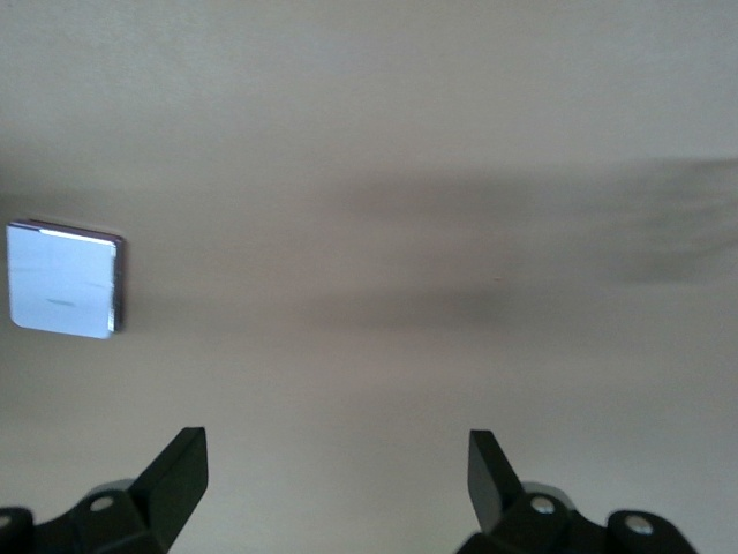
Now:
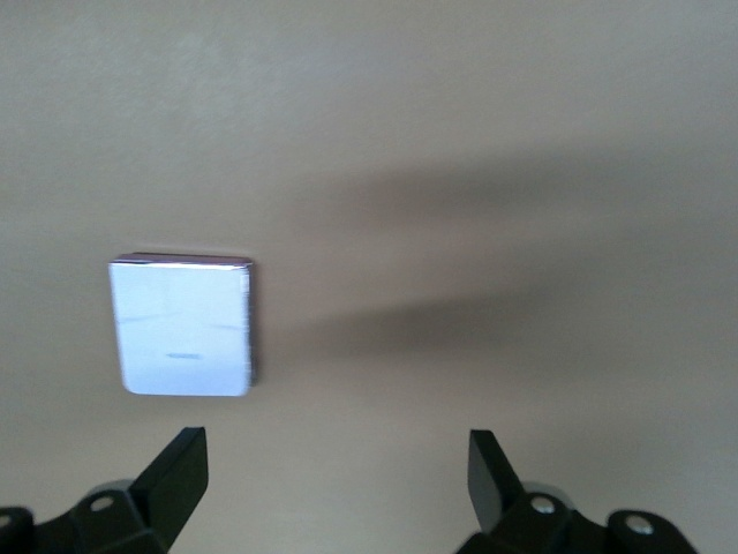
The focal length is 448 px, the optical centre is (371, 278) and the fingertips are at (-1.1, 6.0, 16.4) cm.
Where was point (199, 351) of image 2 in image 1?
[73, 300]
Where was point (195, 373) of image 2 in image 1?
[69, 316]
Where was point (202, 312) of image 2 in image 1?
[78, 271]
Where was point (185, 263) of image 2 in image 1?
[67, 233]
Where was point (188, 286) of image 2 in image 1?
[68, 251]
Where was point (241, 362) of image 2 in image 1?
[107, 313]
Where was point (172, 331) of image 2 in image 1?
[53, 283]
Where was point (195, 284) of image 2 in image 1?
[74, 250]
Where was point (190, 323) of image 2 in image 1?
[68, 279]
